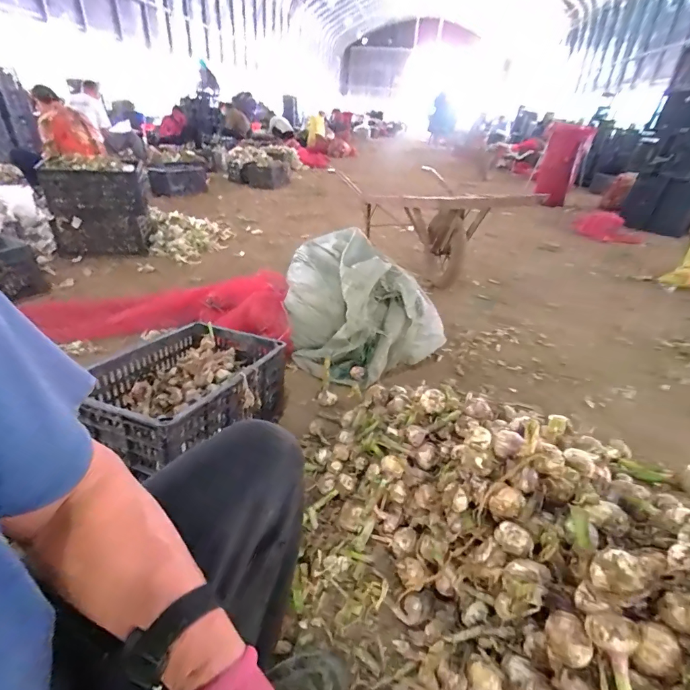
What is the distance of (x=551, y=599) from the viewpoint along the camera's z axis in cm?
55.6

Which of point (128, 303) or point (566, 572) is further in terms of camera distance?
point (128, 303)

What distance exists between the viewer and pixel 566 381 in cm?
132.7

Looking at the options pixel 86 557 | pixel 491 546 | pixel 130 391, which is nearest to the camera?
pixel 86 557

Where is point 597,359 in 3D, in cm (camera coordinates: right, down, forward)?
(99.9, 5.9, 150.2)

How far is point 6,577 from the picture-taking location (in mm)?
223

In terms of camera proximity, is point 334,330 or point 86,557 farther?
point 334,330

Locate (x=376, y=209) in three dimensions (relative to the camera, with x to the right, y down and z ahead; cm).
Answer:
(20.2, -87.2, 244.1)

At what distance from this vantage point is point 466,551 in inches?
27.34

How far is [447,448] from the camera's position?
832mm

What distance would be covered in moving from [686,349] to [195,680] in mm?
2011

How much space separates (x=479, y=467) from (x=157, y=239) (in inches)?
101.98

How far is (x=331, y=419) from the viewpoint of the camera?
1129 mm

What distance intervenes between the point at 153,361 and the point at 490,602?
3.057 ft

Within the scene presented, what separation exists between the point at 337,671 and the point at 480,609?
0.255 m

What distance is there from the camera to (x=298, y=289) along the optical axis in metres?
1.424

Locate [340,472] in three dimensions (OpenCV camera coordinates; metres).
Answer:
(-0.010, 0.302, 0.903)

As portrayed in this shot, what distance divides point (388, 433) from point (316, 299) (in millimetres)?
605

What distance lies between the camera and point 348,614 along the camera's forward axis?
0.681 metres

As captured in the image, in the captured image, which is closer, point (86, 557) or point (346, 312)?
point (86, 557)

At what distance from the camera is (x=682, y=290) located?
7.006ft

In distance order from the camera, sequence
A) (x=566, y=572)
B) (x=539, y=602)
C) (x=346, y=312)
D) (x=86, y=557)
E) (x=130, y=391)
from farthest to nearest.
(x=346, y=312)
(x=130, y=391)
(x=566, y=572)
(x=539, y=602)
(x=86, y=557)

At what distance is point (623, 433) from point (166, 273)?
7.669ft
